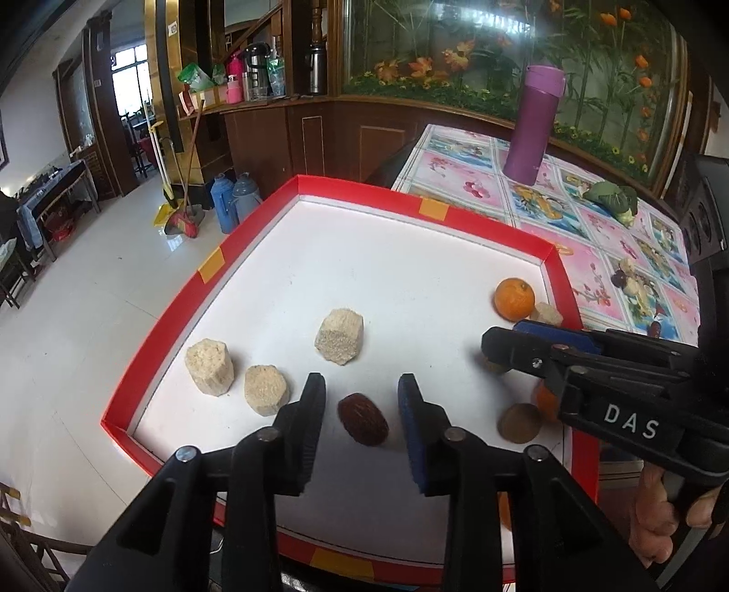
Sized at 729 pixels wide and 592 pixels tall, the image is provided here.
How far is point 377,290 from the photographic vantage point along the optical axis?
0.637 feet

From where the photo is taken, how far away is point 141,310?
3.797 ft

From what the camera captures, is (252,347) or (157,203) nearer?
(252,347)

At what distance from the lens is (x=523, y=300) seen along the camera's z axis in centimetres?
17.1

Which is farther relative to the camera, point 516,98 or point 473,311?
point 516,98

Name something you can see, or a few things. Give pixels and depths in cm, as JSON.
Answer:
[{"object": "date", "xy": [363, 419], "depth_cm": 12.3}, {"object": "purple bottle", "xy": [533, 123], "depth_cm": 30.8}, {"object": "red-rimmed white tray", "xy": [164, 322], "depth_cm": 13.6}]

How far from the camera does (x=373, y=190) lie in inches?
9.55

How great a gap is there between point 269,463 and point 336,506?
0.212ft

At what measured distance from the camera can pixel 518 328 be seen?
0.152m

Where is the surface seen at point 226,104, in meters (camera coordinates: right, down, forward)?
(-0.798, -1.209, 1.192)

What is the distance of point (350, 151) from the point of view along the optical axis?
4.292 ft

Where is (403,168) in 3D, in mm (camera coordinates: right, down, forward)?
(57, -191, 348)

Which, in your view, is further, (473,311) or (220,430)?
(473,311)

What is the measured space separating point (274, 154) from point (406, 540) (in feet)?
5.122

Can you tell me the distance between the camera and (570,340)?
0.123 meters

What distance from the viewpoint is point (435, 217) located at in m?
0.243

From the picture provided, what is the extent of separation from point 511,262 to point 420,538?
0.234 metres

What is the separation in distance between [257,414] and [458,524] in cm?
11.6
